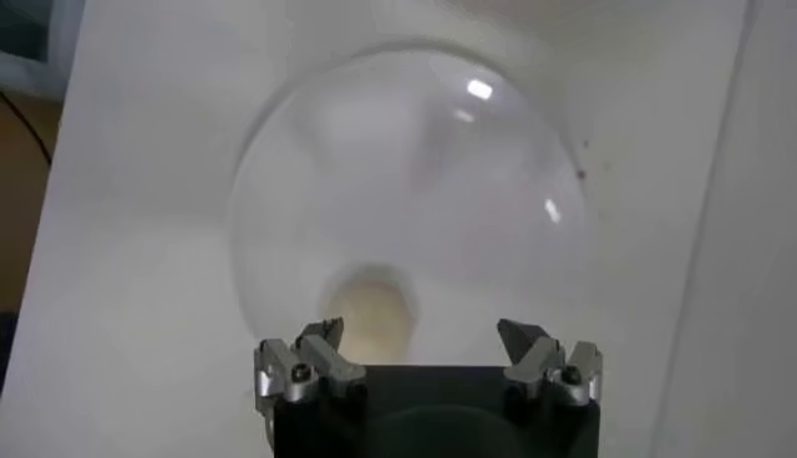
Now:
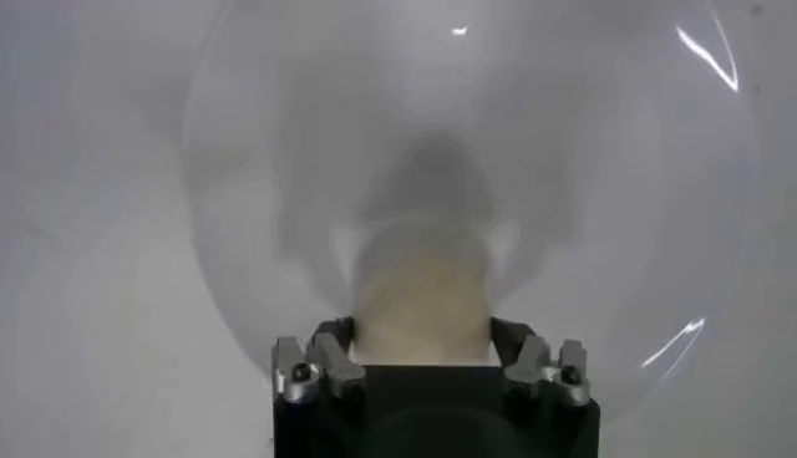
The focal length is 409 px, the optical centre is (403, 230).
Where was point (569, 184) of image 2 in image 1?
[457, 270]
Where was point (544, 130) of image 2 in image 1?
[448, 234]
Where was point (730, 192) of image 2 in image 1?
[551, 292]
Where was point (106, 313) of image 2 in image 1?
[137, 299]
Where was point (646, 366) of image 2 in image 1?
hidden
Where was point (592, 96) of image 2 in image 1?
[480, 219]
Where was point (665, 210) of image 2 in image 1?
[512, 297]
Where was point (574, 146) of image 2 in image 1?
[464, 247]
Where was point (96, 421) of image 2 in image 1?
[111, 372]
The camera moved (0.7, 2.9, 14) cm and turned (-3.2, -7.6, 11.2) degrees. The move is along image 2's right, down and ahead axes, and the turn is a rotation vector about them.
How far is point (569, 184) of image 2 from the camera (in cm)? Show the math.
Same point in image 1: (457, 270)
Lens distortion: small
With the camera's turn undone = (457, 270) rotated by (3.2, 7.6, -11.2) degrees = (518, 231)
Disparity in x = 518 − 569 = -51 px
Pixels from centre = 518 − 403 = 115 px
Depth = (focal length × move right − pixels from centre × move ahead) ÷ disparity = (409 × 0.7 − 115 × 14) ÷ (-51) = (286.3 − 1610) ÷ (-51) = -1323.7 ÷ (-51) = 26.0 cm
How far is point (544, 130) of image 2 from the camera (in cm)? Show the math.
Same point in image 1: (448, 234)
Lens distortion: small
With the camera's turn undone = (448, 234) rotated by (3.2, 7.6, -11.2) degrees = (501, 197)
Disparity in y = 197 − 130 = 67 px
Pixels from centre = 197 − 230 = -33 px
Depth = (focal length × move down − pixels from centre × move ahead) ÷ disparity = (409 × 2.9 − (-33) × 14) ÷ 67 = (1186.1 − (-462)) ÷ 67 = 1648.1 ÷ 67 = 24.6 cm
